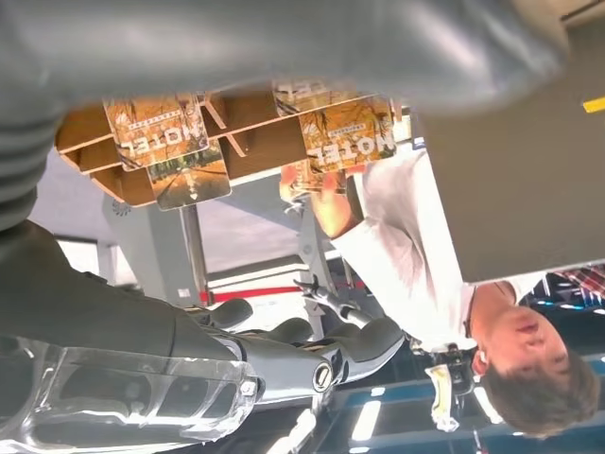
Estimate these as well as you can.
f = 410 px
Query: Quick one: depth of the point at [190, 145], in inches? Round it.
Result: It's about 9 inches away.
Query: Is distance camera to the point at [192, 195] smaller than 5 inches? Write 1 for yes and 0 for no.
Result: 0
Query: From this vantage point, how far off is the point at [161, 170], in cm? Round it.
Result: Close to 27 centimeters.
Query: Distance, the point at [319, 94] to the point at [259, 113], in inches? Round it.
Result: Just about 2 inches.
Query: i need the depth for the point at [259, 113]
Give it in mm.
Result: Roughly 238 millimeters.
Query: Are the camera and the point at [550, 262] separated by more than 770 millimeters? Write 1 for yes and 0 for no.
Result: 0
